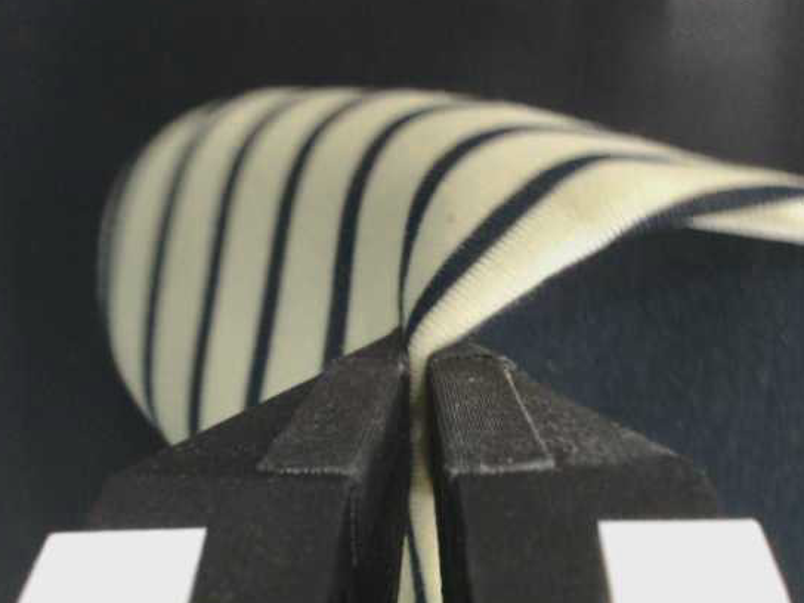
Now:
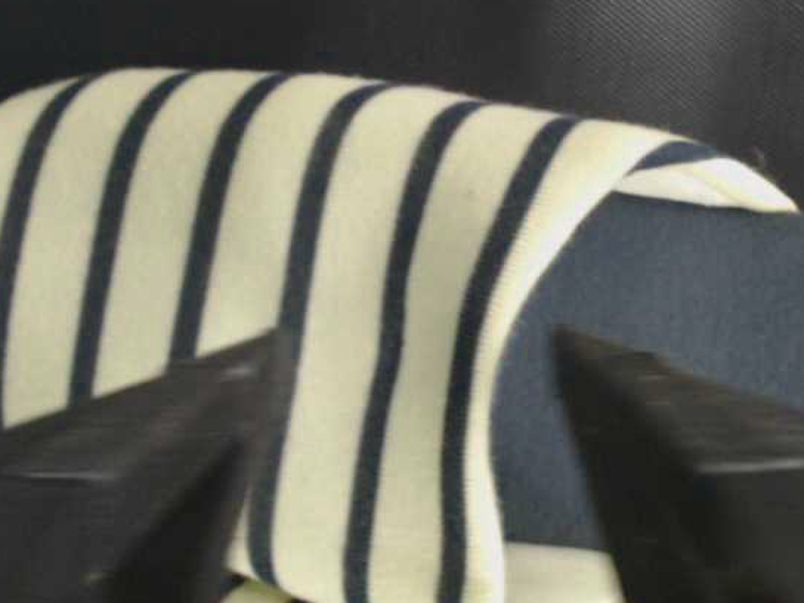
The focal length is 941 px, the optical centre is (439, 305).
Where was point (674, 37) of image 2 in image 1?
[736, 70]
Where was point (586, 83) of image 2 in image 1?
[666, 112]
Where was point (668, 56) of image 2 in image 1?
[732, 85]
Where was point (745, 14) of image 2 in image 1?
[793, 46]
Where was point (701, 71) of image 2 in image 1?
[760, 95]
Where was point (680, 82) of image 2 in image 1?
[743, 104]
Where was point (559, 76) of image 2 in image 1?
[644, 108]
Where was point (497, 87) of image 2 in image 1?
[595, 121]
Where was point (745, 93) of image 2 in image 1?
[797, 109]
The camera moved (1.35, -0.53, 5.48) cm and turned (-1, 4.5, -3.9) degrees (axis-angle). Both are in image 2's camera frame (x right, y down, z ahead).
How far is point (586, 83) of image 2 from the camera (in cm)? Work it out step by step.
In image 1: (666, 112)
Lens distortion: small
With the camera's turn undone = (666, 112) rotated by (1, -4.5, 3.9) degrees = (603, 111)
Parallax in y = 111 - 83 = 28 px
Pixels from centre = 111 - 305 = -194 px
Depth = (focal length · move down - pixels from centre · move ahead) / parallax = (941 · (-0.53) - (-194) · 5.48) / 28 = (-498.73 - (-1063.12)) / 28 = 564.39 / 28 = 20.2 cm
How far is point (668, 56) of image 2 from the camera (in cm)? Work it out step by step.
In image 1: (732, 85)
Lens distortion: small
With the camera's turn undone = (732, 85) rotated by (1, -4.5, 3.9) degrees = (668, 90)
Parallax in y = 90 - 56 = 34 px
Pixels from centre = 90 - 305 = -215 px
Depth = (focal length · move down - pixels from centre · move ahead) / parallax = (941 · (-0.53) - (-215) · 5.48) / 34 = (-498.73 - (-1178.2)) / 34 = 679.47 / 34 = 20.0 cm
